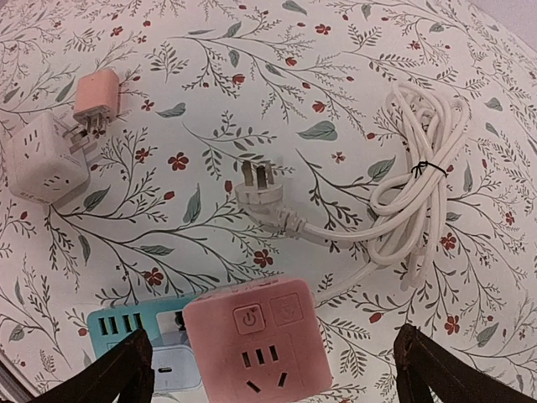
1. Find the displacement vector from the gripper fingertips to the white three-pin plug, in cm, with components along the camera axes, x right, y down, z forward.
(-0.4, -5.2, 9.9)
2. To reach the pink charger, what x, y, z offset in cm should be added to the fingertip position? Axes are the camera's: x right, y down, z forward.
(-15.7, -14.9, 12.1)
